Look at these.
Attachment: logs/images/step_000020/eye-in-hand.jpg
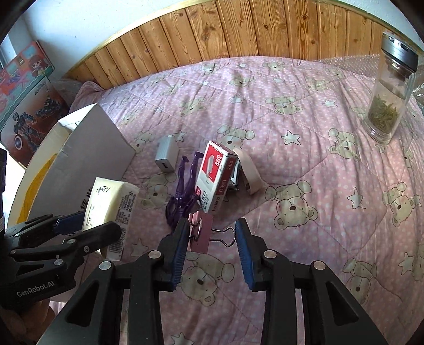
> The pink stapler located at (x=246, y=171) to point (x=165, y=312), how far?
183 millimetres
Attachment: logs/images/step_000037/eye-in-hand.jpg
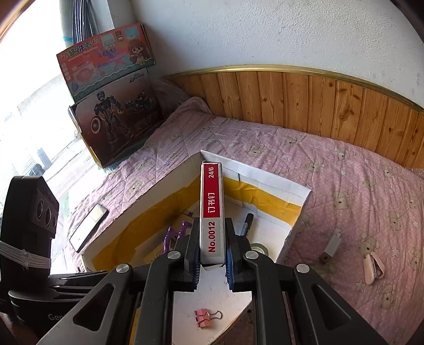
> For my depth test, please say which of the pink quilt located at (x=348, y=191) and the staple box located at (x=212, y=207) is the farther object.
the pink quilt
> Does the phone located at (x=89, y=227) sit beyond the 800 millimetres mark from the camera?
nope
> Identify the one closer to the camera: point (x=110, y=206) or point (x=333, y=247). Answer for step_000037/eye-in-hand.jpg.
point (x=333, y=247)
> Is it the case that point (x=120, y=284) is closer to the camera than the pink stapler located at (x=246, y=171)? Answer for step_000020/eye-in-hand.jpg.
yep
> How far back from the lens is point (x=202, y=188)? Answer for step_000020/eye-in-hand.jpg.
177 millimetres
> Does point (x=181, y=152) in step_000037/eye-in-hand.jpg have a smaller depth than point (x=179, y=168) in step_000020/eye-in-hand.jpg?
nope
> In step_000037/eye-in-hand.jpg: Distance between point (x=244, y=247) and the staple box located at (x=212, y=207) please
32 millimetres
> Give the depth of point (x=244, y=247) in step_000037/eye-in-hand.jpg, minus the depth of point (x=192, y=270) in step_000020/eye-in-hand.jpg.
-71 millimetres
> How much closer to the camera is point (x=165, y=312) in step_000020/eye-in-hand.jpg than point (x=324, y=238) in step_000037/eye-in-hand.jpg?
116 millimetres
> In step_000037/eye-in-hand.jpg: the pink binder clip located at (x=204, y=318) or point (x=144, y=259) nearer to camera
the pink binder clip located at (x=204, y=318)
